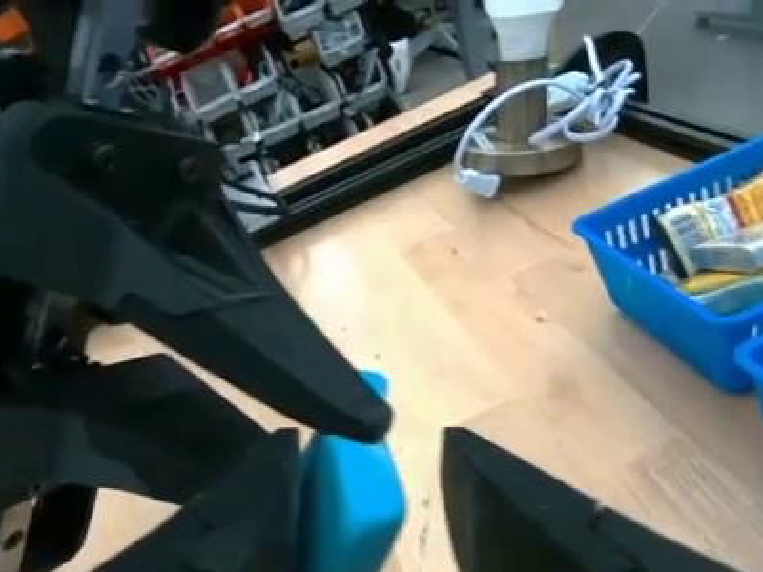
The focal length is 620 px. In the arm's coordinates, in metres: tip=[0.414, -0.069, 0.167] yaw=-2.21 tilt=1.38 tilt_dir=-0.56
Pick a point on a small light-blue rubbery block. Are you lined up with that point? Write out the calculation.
Small light-blue rubbery block: pixel (346, 515)
Where the gripper would land if lowered vertically: (369, 453)
Error right in the image ≈ -0.002 m
Error up in the image ≈ -0.022 m
Image right, in the arm's axes = (cos(yaw), sin(yaw)) = (cos(-2.21), sin(-2.21)) = (-0.597, -0.803)
Image up, in the arm's axes = (-sin(yaw), cos(yaw)) = (0.803, -0.597)
Move = error right × image right + error up × image up = -0.002 × (-0.597, -0.803) + (-0.022) × (0.803, -0.597) = (-0.016, 0.015) m
New position = tip + move = (0.414, -0.069) + (-0.016, 0.015) = (0.398, -0.054) m
Length of the move = √((-0.016)² + 0.015²) = 0.022 m
Lined up (within 0.02 m)? 0.022 ≥ 0.02, so no
